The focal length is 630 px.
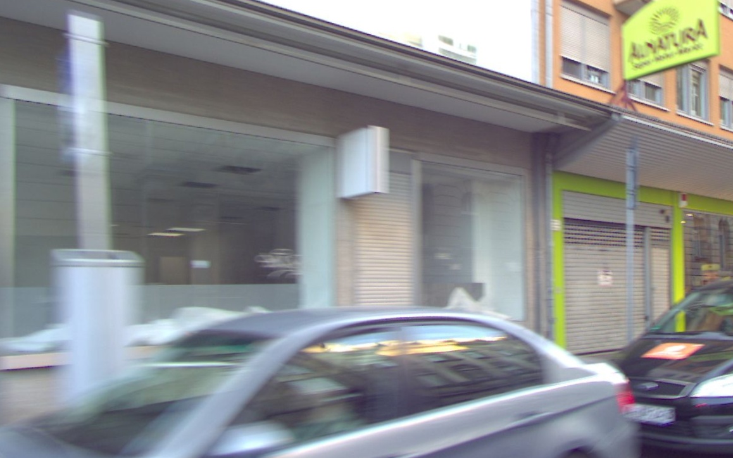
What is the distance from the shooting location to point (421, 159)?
9.60 metres

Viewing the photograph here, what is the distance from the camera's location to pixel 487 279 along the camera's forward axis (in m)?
11.2

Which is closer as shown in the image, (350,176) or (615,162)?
(350,176)

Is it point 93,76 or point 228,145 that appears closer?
point 93,76

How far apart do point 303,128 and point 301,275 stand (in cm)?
206

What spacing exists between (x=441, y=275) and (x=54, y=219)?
6759 millimetres

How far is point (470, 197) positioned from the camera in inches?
442

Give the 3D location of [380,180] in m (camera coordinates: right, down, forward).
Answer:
(0.18, -0.57, 7.85)

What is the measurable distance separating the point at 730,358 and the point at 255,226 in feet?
51.8

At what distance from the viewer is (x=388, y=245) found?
29.3 feet

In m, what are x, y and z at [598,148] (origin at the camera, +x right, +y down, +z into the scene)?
(3.95, -1.32, 10.38)

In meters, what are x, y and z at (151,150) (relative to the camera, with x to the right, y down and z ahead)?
(-2.91, -1.02, 9.18)

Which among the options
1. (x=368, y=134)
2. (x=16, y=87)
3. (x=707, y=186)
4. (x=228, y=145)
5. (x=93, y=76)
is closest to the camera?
(x=93, y=76)

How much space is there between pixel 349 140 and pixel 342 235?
1215 mm

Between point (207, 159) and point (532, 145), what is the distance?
5268 millimetres

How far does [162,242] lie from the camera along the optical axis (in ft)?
80.9

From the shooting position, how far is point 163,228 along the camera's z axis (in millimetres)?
21365

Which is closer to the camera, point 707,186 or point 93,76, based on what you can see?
point 93,76

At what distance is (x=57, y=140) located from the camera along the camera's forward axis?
8688mm

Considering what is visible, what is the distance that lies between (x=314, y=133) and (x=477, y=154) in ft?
9.45

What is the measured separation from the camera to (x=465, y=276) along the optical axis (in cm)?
1123

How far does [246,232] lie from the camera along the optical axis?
778 inches

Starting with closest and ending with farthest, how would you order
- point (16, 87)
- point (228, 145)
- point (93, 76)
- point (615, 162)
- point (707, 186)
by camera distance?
point (93, 76) < point (16, 87) < point (228, 145) < point (615, 162) < point (707, 186)
